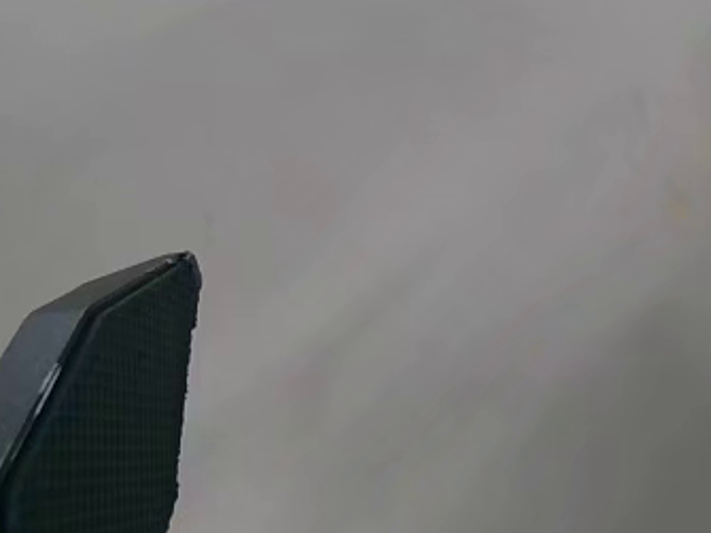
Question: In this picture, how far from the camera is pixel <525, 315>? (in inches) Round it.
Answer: around 7 inches

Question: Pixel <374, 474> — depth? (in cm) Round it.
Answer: around 17 centimeters

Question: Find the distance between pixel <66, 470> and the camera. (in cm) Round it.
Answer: around 7 centimeters

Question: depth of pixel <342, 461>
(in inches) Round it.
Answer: around 7 inches

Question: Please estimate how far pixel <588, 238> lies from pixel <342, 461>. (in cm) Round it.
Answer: around 8 centimeters

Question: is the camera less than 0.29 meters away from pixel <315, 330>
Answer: yes

